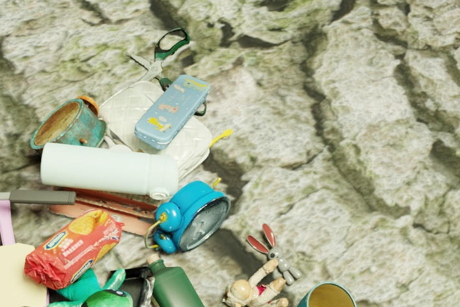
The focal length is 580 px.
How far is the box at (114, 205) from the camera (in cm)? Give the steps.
Opposite edges: (53, 188), (154, 213)
True span across the line of sight ~ 17.3 cm
Span in pixels = sqrt((154 - 53)**2 + (213 - 188)**2) = 104 px
Depth = focal length * true span / span in pixels = 580 * 17.3 / 104 = 96.5 cm
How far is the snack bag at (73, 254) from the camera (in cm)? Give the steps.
Opposite edges: (34, 281), (114, 217)
True span across the line of sight ~ 15.6 cm
Span in pixels = sqrt((114 - 34)**2 + (281 - 217)**2) = 102 px
Depth = focal length * true span / span in pixels = 580 * 15.6 / 102 = 88.7 cm
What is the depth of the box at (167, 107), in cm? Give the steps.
Opposite edges: (203, 80), (147, 143)
True span across the line of sight ~ 14.5 cm
Span in pixels = sqrt((203 - 147)**2 + (143 - 80)**2) = 84 px
Depth = focal length * true span / span in pixels = 580 * 14.5 / 84 = 100.1 cm
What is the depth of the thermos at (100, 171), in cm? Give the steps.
Opposite edges: (40, 163), (178, 179)
True span across the line of sight ~ 21.5 cm
Span in pixels = sqrt((178 - 40)**2 + (179 - 163)**2) = 139 px
Depth = focal length * true span / span in pixels = 580 * 21.5 / 139 = 89.7 cm
